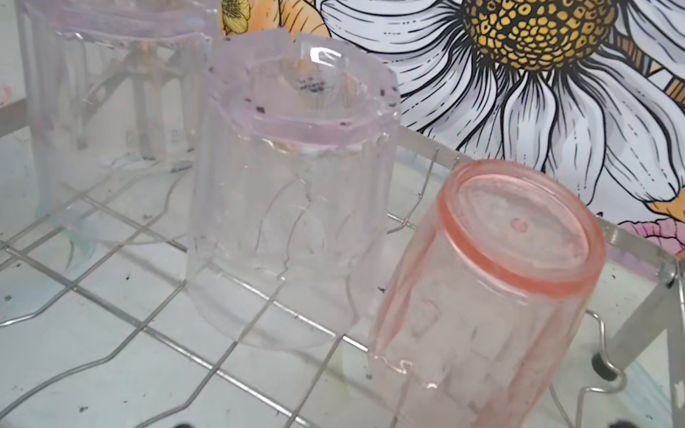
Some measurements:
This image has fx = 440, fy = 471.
please estimate depth for the spot at pixel (332, 365)
Use cm. Leave out the unit.

23.8

How far into the scene is the spot at pixel (651, 219), counting from the camera? Use cm. Leave out the unit.

32.9

dist the spot at pixel (332, 365) to the spot at pixel (651, 219)? Use cm. Leave out the unit.

27.9

How far is the spot at pixel (574, 180) from me, looking through this camera? Use cm. Leave out the unit.

34.6

quick q: the spot at pixel (665, 107) under 70 cm from the cam? Return a boolean.

True

